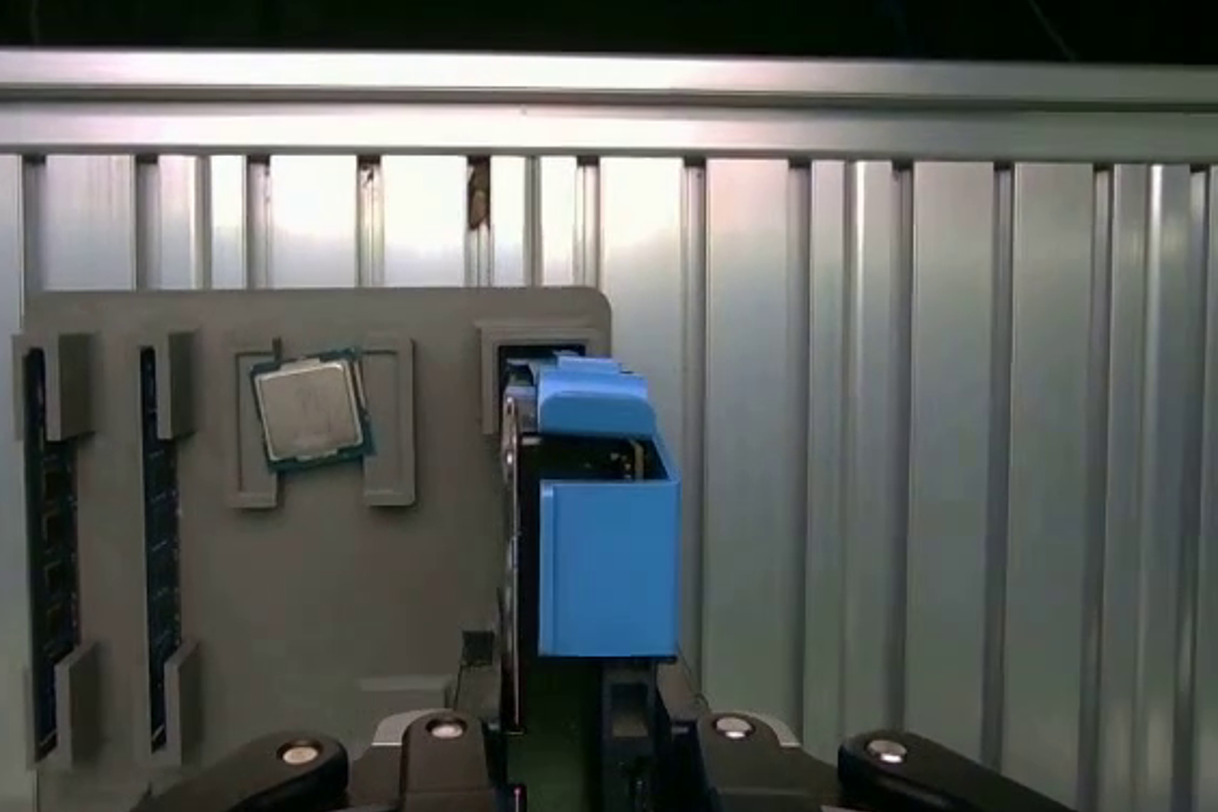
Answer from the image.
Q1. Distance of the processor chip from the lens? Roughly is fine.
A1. Roughly 292 millimeters

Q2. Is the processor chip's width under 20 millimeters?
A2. No

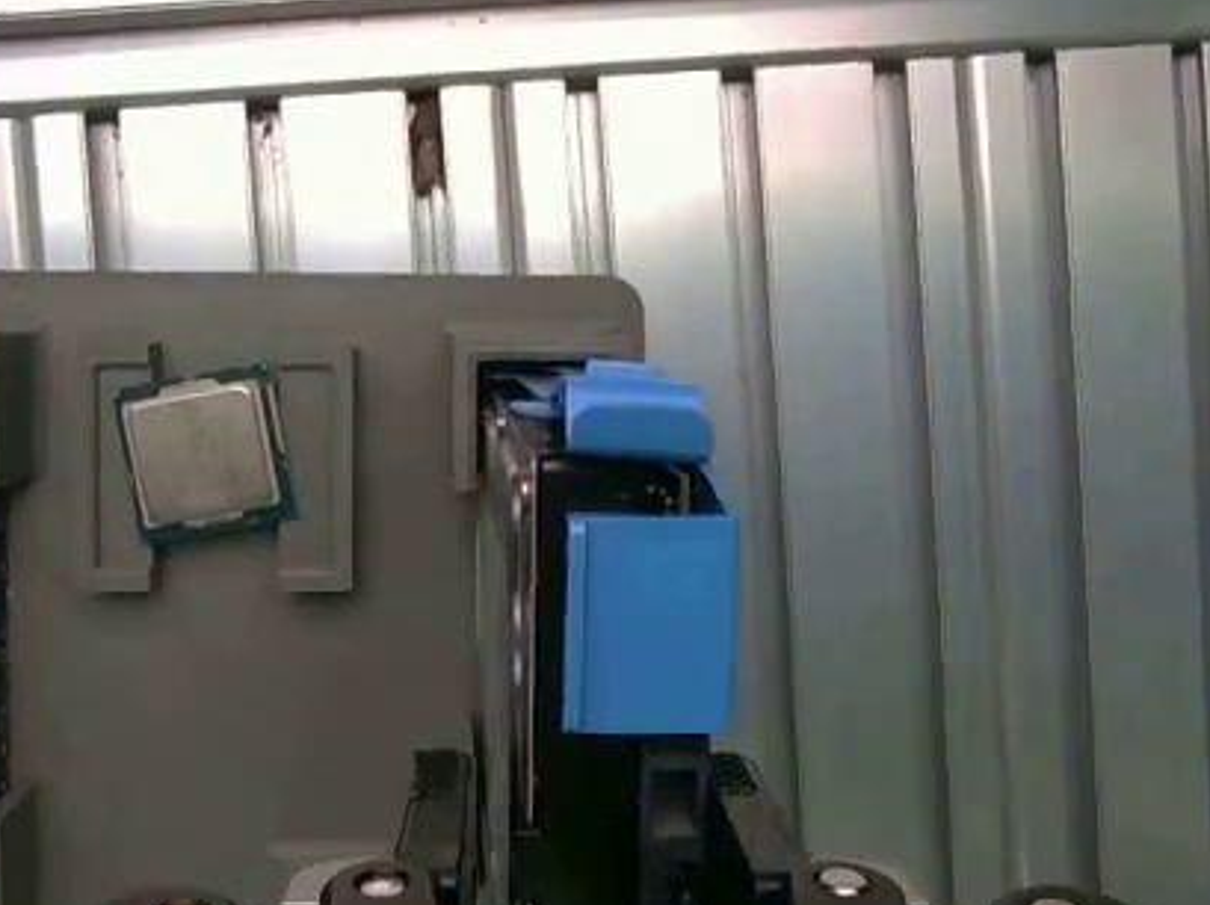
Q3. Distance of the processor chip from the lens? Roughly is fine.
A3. Roughly 272 millimeters

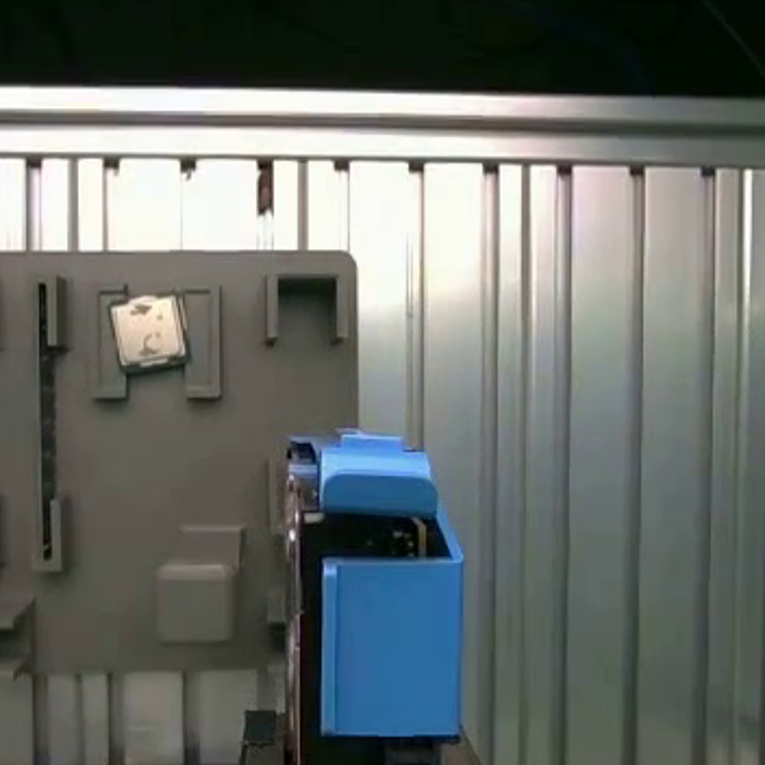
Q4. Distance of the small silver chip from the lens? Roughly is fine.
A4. Roughly 429 millimeters

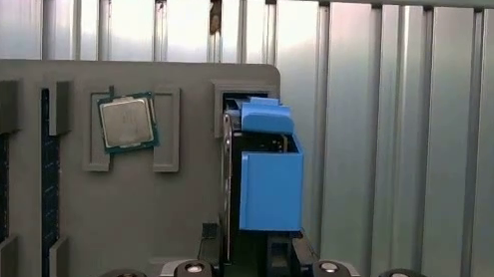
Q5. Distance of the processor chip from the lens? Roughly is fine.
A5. Roughly 266 millimeters

